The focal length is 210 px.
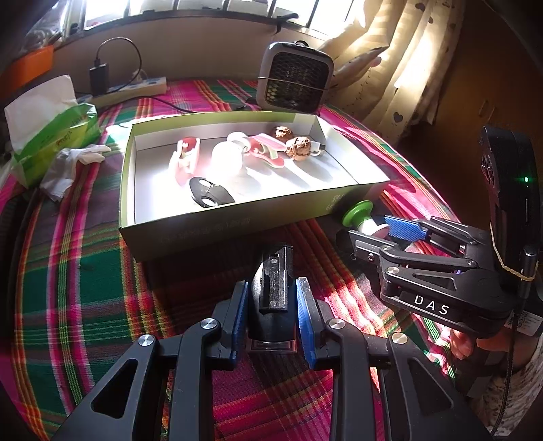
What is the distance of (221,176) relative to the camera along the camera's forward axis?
18.4cm

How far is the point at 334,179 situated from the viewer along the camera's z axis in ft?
0.736

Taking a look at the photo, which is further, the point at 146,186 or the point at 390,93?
the point at 390,93

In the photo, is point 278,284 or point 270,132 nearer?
point 278,284

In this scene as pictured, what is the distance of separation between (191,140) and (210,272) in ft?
0.445

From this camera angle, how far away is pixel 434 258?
0.319ft

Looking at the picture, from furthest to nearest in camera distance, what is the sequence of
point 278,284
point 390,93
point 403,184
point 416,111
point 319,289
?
point 416,111 → point 390,93 → point 403,184 → point 319,289 → point 278,284

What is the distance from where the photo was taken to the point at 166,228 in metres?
0.105

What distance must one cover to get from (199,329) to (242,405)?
0.057 meters

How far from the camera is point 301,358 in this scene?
10.7 centimetres

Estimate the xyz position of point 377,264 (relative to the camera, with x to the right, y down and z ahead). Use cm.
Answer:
(7.2, 2.2, 12.6)

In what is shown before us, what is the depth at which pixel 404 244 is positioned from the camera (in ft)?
0.616

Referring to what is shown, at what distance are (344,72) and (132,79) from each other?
54.3cm

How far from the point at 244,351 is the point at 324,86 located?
0.365m

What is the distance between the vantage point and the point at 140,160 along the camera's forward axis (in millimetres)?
174

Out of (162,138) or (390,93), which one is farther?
(390,93)

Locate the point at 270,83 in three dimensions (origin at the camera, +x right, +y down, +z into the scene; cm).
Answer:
(-0.1, -23.4, 27.3)

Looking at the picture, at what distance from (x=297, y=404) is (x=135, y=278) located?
0.410 ft

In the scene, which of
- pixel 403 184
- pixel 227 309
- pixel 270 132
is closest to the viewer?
pixel 227 309

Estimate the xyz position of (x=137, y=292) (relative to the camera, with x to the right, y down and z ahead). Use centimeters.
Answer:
(-8.3, 3.9, 10.7)

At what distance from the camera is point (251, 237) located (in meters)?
0.153

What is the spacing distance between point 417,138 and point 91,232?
1154 millimetres

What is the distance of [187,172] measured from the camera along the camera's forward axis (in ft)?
0.562
